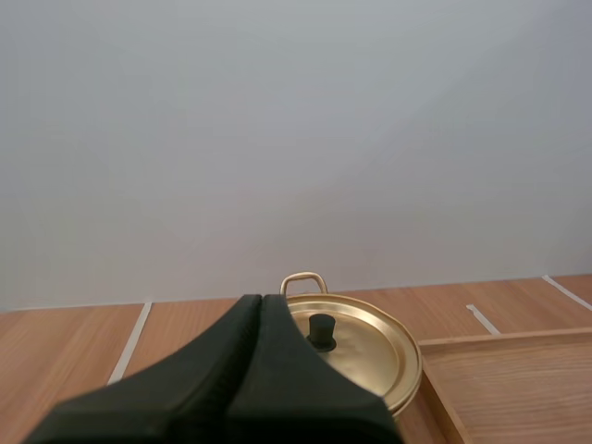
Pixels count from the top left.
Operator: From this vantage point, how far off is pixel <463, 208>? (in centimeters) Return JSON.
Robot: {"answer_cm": 50.9}
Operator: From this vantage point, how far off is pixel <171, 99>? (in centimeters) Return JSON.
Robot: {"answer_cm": 41.3}
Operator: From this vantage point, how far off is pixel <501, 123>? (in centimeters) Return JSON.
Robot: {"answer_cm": 46.8}
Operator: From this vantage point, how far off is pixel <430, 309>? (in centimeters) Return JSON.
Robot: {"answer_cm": 49.3}
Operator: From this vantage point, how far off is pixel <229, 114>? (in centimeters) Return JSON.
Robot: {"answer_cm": 42.7}
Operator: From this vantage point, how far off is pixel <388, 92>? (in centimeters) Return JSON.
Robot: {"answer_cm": 43.8}
